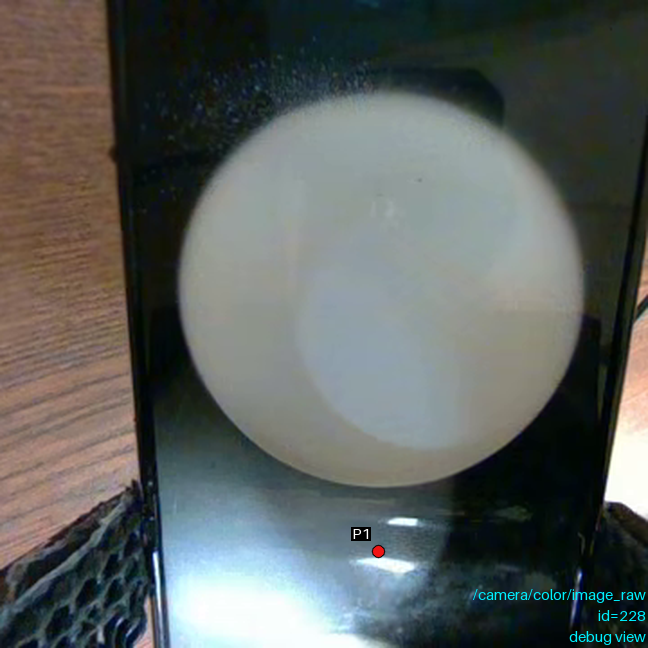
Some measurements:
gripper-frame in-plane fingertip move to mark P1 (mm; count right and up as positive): 1, -4
